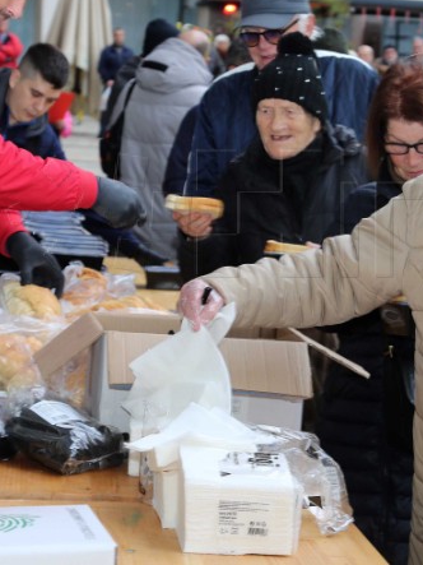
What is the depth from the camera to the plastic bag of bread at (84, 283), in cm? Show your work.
Opposite edges: (64, 286), (107, 286)
Physical size across the view ≈ 12.5 cm
Apparent size = 107 - 64 = 43 px
Focal length ≈ 1200 px
Depth = focal length * physical size / apparent size = 1200 * 12.5 / 43 = 348.8 cm
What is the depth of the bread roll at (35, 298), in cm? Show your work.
Opposite edges: (1, 295), (61, 307)
Physical size across the view ≈ 16.0 cm
Apparent size = sqrt((61 - 1)^2 + (307 - 295)^2) = 61 px
Depth = focal length * physical size / apparent size = 1200 * 16.0 / 61 = 314.8 cm
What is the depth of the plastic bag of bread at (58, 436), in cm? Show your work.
Opposite edges: (20, 409), (120, 463)
Physical size across the view ≈ 23.9 cm
Apparent size = sqrt((120 - 20)^2 + (463 - 409)^2) = 114 px
Depth = focal length * physical size / apparent size = 1200 * 23.9 / 114 = 251.6 cm
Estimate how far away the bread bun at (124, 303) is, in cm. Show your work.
Opposite edges: (92, 308), (164, 308)
Physical size across the view ≈ 19.9 cm
Apparent size = 164 - 92 = 72 px
Depth = focal length * physical size / apparent size = 1200 * 19.9 / 72 = 331.7 cm
